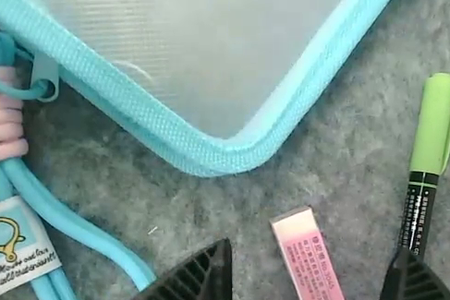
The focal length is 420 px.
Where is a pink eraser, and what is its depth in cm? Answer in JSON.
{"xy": [317, 286], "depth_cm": 15.9}
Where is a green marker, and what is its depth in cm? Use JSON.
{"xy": [419, 216], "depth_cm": 17.3}
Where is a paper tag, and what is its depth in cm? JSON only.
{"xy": [7, 239], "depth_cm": 14.8}
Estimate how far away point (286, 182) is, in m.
0.172
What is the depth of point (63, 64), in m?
0.135
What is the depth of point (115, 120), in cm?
16.0
